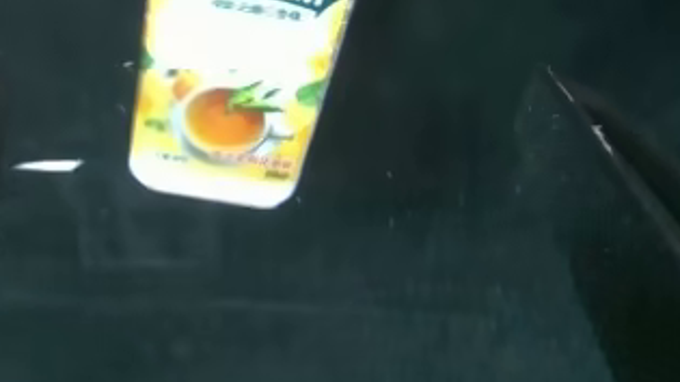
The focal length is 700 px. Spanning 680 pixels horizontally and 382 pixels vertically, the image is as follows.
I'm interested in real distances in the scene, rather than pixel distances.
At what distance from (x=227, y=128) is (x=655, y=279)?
9.1 cm

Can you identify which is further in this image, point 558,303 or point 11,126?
point 558,303

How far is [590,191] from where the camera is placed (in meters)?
0.112

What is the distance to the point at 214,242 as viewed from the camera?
0.237 m

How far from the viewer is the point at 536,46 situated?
19.5 cm

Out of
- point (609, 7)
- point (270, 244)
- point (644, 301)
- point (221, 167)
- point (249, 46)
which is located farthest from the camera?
point (270, 244)

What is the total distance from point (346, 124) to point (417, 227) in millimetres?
49

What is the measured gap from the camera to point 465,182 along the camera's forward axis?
0.226 m

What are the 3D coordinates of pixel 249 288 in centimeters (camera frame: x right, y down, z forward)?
(-3.3, 3.4, 25.3)

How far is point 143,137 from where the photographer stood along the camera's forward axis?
156 mm

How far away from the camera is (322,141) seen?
211 mm

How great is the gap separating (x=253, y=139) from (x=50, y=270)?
0.409 ft

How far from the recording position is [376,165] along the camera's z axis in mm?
219

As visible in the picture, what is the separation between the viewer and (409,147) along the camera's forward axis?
21.5cm

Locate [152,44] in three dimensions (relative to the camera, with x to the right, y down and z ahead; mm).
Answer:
(-39, -31, 141)

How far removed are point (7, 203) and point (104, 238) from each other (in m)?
0.035

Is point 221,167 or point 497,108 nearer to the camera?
point 221,167

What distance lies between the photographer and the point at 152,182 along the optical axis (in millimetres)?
165

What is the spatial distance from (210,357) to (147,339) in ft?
0.084

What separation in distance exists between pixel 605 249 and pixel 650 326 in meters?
0.013

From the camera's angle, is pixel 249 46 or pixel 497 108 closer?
pixel 249 46

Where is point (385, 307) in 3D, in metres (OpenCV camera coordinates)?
(0.015, 0.041, 0.262)

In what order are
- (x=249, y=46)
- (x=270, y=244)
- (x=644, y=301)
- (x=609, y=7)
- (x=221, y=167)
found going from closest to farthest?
(x=644, y=301) < (x=249, y=46) < (x=221, y=167) < (x=609, y=7) < (x=270, y=244)
